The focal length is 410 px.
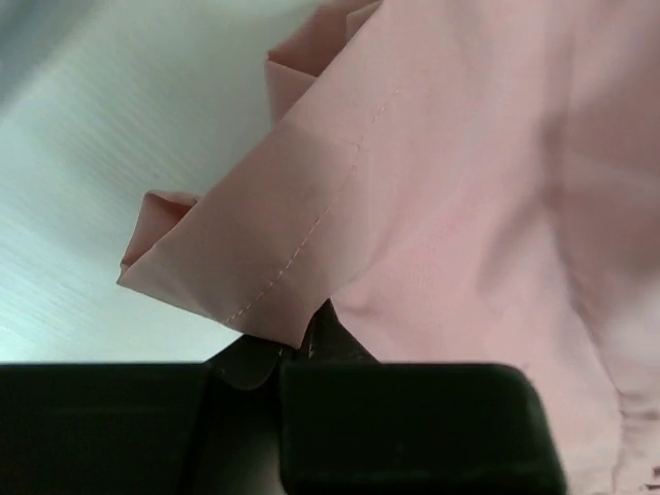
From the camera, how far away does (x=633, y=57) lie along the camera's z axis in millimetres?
142

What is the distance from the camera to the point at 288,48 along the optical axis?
11.9 cm

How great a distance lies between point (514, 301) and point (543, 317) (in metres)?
0.02

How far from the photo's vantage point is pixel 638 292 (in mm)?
193

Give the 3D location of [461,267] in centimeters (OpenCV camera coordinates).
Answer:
(6.2, 0.7, 18.0)

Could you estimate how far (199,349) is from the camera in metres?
0.21

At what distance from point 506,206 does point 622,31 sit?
0.07 meters

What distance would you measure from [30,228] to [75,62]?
7.1 centimetres

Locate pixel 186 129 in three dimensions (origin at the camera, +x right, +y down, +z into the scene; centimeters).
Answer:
(-4.5, -4.0, 13.4)

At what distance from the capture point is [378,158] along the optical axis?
0.431ft

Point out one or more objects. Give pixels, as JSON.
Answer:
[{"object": "trousers", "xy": [309, 249]}]

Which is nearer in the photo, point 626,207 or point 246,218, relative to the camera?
point 246,218

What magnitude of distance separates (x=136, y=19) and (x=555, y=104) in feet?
0.48

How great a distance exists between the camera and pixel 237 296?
0.10 metres

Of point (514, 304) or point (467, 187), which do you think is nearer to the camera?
point (467, 187)

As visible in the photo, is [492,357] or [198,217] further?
[492,357]

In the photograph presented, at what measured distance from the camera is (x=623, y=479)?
272 millimetres

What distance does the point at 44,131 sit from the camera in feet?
0.43
